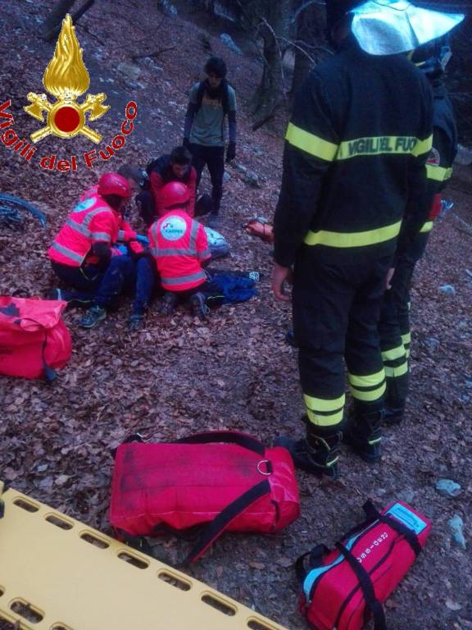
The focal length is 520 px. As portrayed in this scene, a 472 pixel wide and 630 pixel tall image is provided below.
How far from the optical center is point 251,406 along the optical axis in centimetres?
379

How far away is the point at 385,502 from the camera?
313cm

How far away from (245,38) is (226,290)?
17538 millimetres

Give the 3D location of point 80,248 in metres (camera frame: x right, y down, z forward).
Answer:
(-1.37, -0.58, 4.56)

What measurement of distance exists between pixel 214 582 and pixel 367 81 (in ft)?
8.00

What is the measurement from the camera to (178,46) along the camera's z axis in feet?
46.0

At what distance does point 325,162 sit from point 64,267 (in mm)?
2977

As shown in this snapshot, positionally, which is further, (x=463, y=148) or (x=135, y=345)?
(x=463, y=148)

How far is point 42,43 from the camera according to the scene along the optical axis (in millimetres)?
8914

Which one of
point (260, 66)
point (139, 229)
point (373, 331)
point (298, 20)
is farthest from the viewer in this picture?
point (260, 66)

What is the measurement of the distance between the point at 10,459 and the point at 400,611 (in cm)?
228

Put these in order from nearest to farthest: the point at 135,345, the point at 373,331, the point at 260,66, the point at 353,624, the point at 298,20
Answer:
the point at 353,624, the point at 373,331, the point at 135,345, the point at 298,20, the point at 260,66

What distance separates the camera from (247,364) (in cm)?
428

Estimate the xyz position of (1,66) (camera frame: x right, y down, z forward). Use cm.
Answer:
(-346, -366, 765)

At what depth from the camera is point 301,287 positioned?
107 inches

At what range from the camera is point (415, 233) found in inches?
117

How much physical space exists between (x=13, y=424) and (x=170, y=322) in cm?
173

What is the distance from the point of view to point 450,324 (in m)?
5.93

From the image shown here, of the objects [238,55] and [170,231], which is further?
[238,55]

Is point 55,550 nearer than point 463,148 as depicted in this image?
Yes

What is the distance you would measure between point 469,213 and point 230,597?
13231 mm

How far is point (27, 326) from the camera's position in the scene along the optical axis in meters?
3.50

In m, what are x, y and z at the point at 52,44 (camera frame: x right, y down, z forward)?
(-3.19, -4.68, 8.99)
